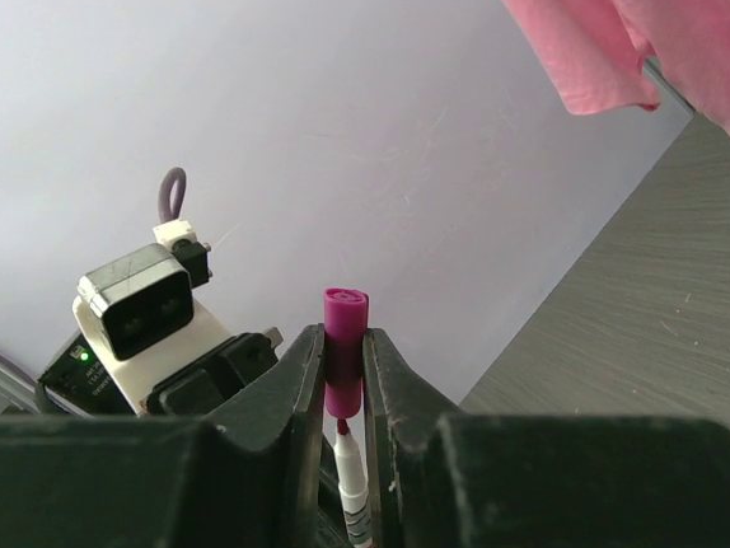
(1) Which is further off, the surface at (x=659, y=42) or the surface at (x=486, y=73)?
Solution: surface at (x=486, y=73)
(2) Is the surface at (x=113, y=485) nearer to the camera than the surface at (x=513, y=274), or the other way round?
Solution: surface at (x=113, y=485)
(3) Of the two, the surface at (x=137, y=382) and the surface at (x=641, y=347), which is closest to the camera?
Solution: surface at (x=137, y=382)
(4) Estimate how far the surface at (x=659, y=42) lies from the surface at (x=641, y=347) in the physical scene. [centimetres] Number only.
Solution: 30.3
